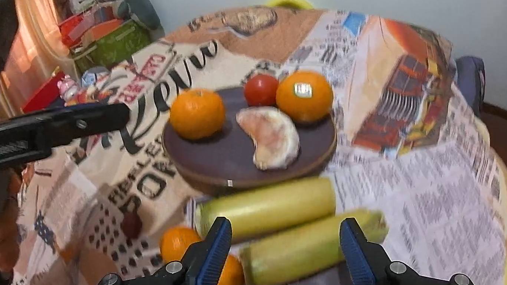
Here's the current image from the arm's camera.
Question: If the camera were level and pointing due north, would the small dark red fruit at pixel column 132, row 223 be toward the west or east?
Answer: west

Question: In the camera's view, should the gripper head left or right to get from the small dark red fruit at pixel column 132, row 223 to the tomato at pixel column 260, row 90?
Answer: right

